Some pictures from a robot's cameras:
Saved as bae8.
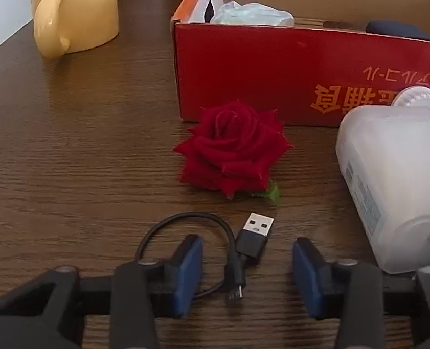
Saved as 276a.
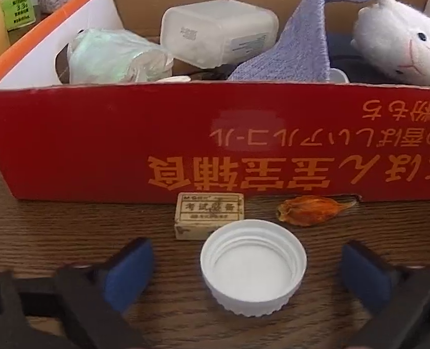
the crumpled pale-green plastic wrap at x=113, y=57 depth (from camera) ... 223 mm.
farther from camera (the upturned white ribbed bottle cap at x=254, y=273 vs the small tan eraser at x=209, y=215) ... The small tan eraser.
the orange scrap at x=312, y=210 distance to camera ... 174 mm.
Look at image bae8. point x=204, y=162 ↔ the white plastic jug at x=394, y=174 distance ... 94 mm.
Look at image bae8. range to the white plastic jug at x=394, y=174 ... 154 mm.
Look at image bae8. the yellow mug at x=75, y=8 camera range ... 334 mm.
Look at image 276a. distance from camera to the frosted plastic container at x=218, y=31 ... 266 mm.
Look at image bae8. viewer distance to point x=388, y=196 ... 152 mm.
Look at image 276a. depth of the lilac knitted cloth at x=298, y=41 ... 205 mm.
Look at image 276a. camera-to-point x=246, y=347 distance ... 134 mm.
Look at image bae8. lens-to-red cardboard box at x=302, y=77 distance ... 224 mm.
